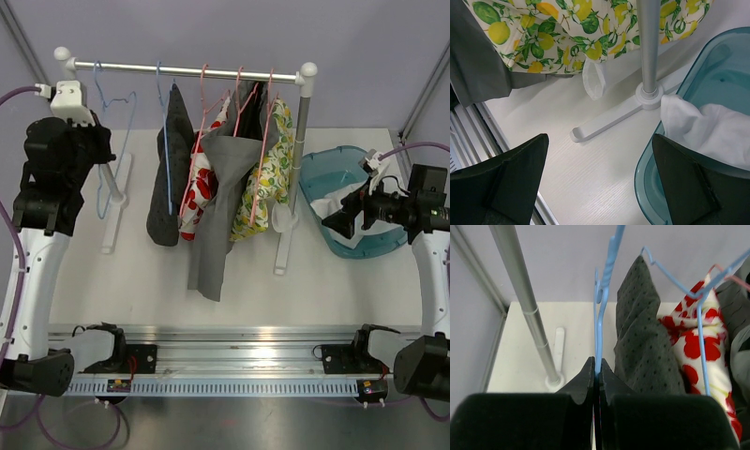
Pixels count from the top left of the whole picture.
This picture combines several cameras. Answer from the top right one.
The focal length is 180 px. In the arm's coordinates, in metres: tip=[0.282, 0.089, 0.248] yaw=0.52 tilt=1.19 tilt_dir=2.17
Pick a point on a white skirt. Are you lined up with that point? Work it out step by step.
White skirt: pixel (713, 131)
Where the gripper would land, going straight down: (624, 160)
Gap right in the picture ≈ 0.140 m
Gap up in the picture ≈ 0.031 m
Picture right, in the arm's axes = (cos(yaw), sin(yaw)) = (cos(0.52), sin(0.52)) = (0.868, 0.497)
Picture up, in the arm's axes = (-sin(yaw), cos(yaw)) = (-0.497, 0.868)
Move = gap right × picture right + gap up × picture up = 0.140 × (0.868, 0.497) + 0.031 × (-0.497, 0.868) = (0.106, 0.096) m
New position = tip + move = (0.282, 0.089) + (0.106, 0.096) = (0.388, 0.185) m
Distance to move = √(0.106² + 0.096²) = 0.143 m
Lined up (within 0.02 m)? 0.143 ≥ 0.02, so no
